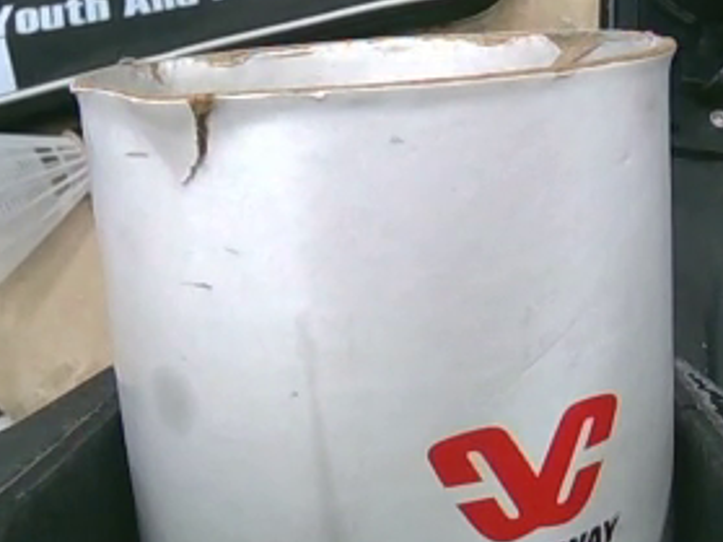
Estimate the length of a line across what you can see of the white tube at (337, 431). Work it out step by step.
Real size ~ 5.6 cm
Opposite edges: (129, 434), (670, 428)
Size in the image = sqrt((670 - 129)**2 + (434 - 428)**2) = 541 px
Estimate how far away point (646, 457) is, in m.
0.10
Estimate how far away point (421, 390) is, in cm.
8.8
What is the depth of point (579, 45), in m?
0.09
